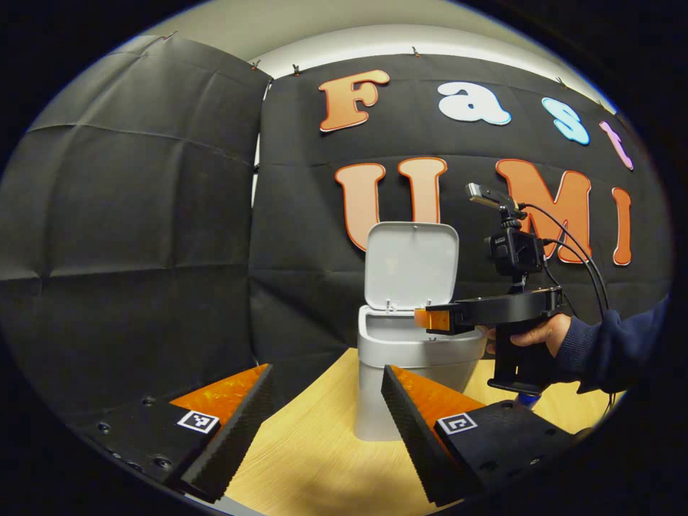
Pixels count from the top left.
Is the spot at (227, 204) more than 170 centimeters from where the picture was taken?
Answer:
Nope
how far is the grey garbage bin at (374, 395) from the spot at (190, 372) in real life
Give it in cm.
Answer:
56.5 centimeters
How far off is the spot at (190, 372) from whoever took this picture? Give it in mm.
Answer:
509 millimeters
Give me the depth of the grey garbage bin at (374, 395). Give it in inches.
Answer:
13.7 inches
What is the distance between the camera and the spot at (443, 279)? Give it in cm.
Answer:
50.4 centimeters
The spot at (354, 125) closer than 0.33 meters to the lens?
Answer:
Nope
